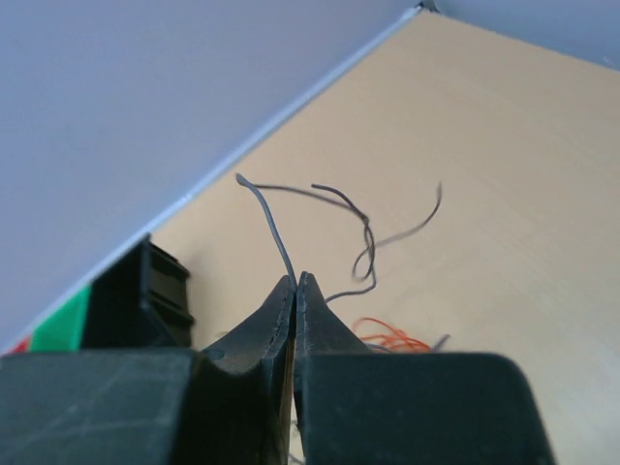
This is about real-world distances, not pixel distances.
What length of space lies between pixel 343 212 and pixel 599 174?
9.45 inches

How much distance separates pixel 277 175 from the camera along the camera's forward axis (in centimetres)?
57.0

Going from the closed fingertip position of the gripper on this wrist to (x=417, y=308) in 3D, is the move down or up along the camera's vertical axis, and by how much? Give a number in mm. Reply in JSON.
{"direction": "down", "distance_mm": 43}

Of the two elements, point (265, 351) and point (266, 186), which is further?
point (266, 186)

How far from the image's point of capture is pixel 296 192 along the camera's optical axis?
1.699 ft

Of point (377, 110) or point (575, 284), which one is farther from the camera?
point (377, 110)

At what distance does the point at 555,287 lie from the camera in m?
0.272

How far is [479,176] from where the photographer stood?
0.363 meters

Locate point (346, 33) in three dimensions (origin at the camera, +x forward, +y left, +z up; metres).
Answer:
(0.637, -0.058, 0.338)

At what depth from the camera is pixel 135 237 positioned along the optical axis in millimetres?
741

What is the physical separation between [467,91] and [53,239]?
72.7cm

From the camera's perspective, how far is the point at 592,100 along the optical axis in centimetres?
34.0

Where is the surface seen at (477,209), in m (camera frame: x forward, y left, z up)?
(0.344, -0.149, 0.023)

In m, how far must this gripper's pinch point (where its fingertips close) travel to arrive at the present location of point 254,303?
0.306

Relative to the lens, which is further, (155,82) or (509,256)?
(155,82)

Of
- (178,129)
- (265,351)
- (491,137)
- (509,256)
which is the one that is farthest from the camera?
(178,129)

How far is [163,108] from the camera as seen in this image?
0.621m

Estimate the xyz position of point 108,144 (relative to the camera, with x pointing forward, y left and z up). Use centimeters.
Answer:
(62.8, 33.7, 14.9)

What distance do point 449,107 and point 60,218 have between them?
66.4cm

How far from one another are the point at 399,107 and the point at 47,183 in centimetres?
57.8

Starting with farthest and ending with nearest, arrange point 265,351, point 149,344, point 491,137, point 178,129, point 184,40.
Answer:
point 178,129, point 184,40, point 149,344, point 491,137, point 265,351

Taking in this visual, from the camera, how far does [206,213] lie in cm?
63.0

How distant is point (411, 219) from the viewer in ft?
1.248

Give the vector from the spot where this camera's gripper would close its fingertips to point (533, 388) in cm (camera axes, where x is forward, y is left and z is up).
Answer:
(9.7, -14.9, -8.1)

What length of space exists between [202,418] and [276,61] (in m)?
0.670

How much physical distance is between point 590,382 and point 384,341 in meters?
0.143

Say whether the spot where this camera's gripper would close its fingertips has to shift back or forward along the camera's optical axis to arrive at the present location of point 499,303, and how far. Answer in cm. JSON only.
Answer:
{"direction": "forward", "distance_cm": 13.8}
